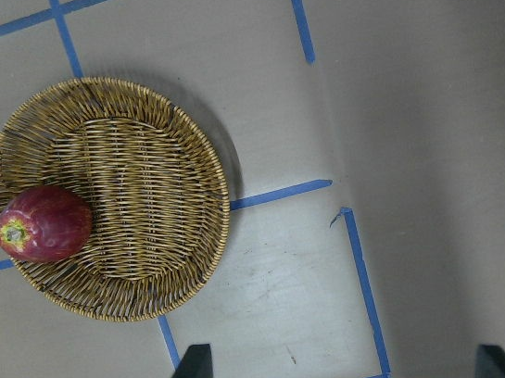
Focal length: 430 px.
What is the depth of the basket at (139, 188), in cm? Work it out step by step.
Real span ≈ 25.2 cm
Opposite edges: (114, 78), (114, 321)
Span in pixels = 321 - 78 = 243 px
Depth = focal length × real span / span in pixels = 430 × 25.2 / 243 = 44.6 cm
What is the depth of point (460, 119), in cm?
43.5
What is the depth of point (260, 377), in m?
0.51
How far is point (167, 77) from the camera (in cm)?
44.5
